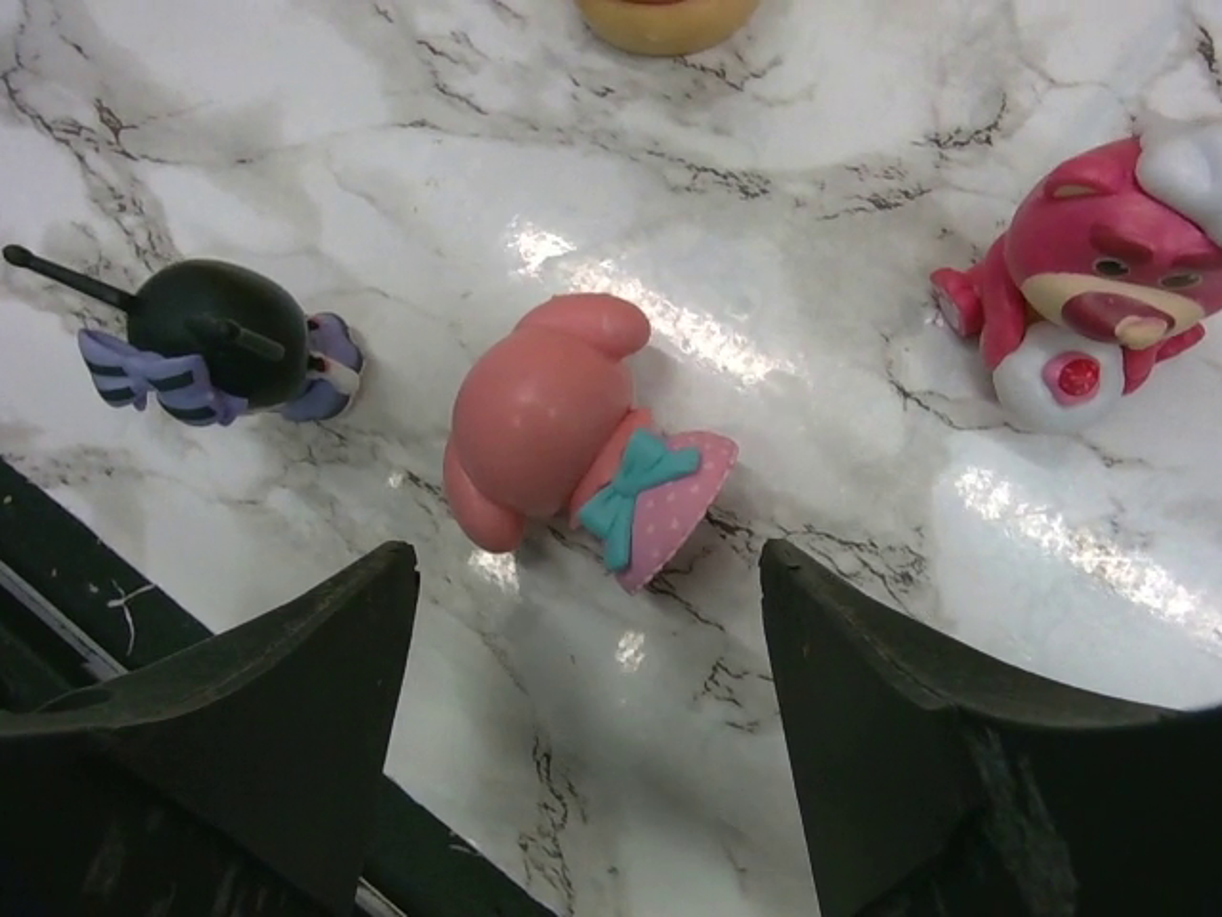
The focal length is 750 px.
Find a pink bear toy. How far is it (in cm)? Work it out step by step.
Location: (548, 438)
Endpoints: (485, 354), (679, 547)
Apparent size = √((679 - 485)² + (547 - 354)²) = 274 px
Physical size ≈ 5.6 cm
Depth = focal length × physical size / apparent size = 750 × 5.6 / 274 = 15.3 cm
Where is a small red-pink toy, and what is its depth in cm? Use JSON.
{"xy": [1096, 287], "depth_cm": 12.0}
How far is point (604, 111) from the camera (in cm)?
18.6
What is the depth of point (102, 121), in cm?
21.9
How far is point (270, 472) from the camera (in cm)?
20.0
